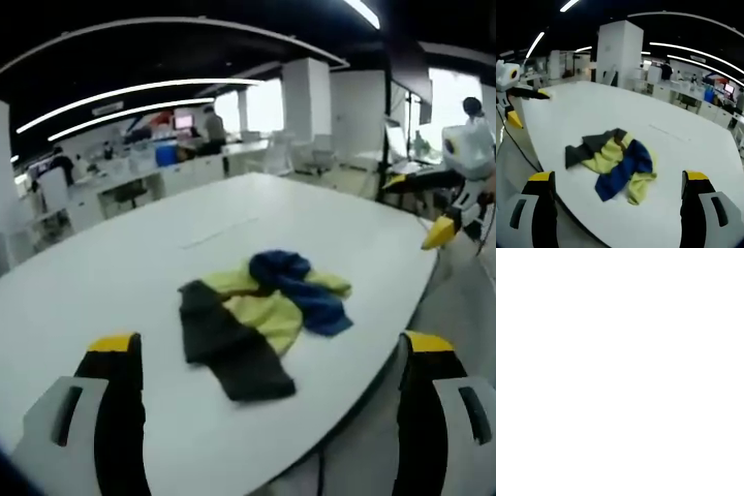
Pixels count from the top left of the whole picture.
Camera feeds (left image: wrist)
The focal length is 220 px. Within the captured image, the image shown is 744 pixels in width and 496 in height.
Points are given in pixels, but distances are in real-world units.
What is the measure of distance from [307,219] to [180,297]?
1.579ft

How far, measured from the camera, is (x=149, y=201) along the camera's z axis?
3027mm

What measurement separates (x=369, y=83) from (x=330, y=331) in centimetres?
517.6

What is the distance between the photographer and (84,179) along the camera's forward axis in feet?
11.741

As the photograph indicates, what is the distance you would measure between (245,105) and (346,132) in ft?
9.740

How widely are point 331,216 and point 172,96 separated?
6.665m

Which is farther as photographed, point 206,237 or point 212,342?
point 206,237

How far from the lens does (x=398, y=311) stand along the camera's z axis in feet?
1.112

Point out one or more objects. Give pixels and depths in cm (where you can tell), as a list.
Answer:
- large white table (62, 290)
- garment (258, 316): 37.4 cm

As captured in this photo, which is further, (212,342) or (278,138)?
(278,138)

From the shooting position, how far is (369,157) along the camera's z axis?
1.957 metres

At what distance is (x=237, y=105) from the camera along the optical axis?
5379 millimetres

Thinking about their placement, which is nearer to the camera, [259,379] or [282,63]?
[259,379]

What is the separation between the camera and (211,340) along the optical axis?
1.093 feet

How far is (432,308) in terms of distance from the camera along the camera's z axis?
31.7 cm

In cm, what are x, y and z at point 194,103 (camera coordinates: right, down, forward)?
(-176.5, -444.0, 562.5)

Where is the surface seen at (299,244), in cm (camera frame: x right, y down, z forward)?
(14.0, -1.0, 59.3)

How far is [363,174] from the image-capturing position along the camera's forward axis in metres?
4.145
